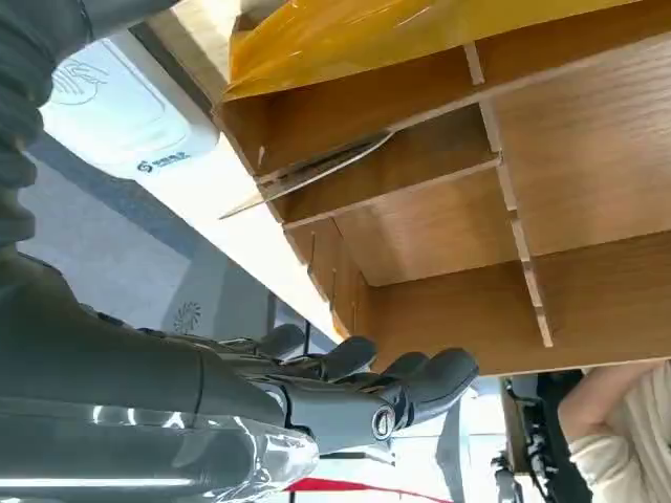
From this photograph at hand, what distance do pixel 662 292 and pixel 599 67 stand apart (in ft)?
0.361

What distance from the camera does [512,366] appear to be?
0.225 metres

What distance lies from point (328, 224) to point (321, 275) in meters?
0.032

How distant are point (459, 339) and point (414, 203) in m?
0.077

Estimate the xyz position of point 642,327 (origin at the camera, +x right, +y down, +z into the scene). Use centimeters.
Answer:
(14.2, 3.5, 20.8)

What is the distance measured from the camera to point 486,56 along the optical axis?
16.1 cm

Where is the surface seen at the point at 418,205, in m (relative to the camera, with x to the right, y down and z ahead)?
(0.044, -0.024, 0.241)

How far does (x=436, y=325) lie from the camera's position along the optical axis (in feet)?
0.835

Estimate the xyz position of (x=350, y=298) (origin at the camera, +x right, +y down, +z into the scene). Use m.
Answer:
(0.009, 0.027, 0.259)

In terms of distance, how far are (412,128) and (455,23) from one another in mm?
56

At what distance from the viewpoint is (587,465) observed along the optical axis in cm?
76.8

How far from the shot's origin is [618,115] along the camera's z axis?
193mm

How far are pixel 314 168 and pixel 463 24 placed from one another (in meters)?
0.075

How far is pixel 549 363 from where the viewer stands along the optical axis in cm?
21.7

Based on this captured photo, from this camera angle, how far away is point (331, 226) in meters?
0.254

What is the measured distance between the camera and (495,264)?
25.8cm

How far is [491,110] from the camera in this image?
15.9cm

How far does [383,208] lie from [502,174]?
3.26 inches
